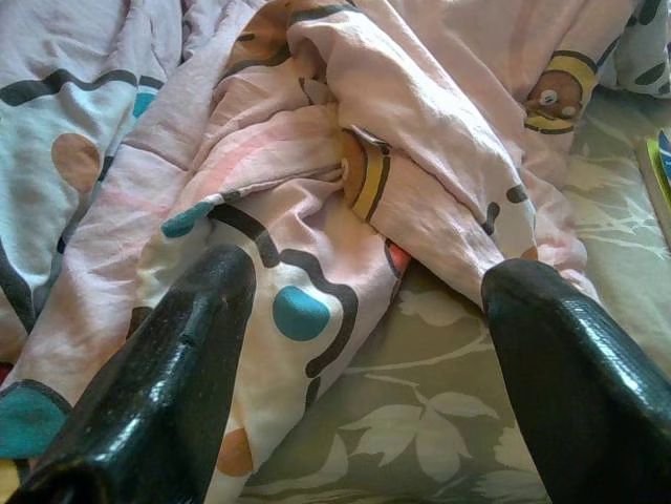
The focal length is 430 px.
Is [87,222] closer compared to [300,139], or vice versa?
[87,222]

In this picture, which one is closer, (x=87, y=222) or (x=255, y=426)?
(x=255, y=426)

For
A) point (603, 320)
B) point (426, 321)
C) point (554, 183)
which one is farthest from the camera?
point (554, 183)

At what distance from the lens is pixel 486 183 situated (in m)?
0.255

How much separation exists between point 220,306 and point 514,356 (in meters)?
0.060

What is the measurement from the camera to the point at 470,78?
325 millimetres

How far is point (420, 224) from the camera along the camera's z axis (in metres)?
0.239

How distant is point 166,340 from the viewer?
0.063m

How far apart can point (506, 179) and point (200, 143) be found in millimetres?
197

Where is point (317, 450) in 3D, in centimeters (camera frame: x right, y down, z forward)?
(-1.2, 11.5, 24.0)

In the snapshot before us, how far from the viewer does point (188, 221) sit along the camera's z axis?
0.201m

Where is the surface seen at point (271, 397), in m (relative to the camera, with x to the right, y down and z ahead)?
(-0.031, 0.070, 0.199)

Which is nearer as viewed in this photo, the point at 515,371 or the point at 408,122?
the point at 515,371

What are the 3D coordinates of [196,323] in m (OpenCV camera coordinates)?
(-0.022, 0.012, 0.066)

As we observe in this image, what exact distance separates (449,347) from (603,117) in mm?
301

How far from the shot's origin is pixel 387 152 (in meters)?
0.250

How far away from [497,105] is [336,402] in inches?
9.82

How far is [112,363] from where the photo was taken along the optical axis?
0.061 m

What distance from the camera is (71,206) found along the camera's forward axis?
22.7 cm

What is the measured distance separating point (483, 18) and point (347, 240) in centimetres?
22.9

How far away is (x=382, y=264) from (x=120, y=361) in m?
0.178

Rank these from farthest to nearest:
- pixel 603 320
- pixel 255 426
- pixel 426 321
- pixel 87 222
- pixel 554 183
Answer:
pixel 554 183 > pixel 426 321 > pixel 87 222 > pixel 255 426 > pixel 603 320

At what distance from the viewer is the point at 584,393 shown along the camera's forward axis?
6.4 centimetres
